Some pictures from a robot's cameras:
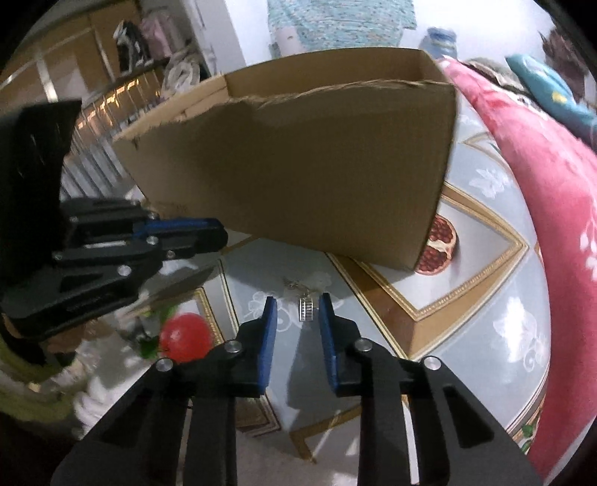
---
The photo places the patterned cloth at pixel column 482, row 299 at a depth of 10 centimeters.
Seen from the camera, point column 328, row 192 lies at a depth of 11 centimeters.
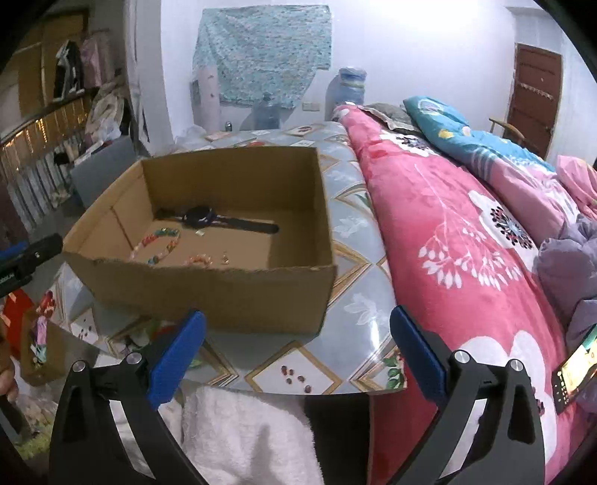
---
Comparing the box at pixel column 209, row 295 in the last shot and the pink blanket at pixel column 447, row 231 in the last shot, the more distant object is the pink blanket.
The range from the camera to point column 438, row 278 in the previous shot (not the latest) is 13 centimeters.
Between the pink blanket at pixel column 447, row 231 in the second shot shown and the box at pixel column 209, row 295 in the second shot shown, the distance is 33 centimeters.
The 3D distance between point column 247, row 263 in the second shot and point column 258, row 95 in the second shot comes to 221 centimeters.
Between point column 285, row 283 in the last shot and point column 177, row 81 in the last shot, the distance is 223 centimeters.
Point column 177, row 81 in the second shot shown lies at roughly 144 centimeters from the camera.
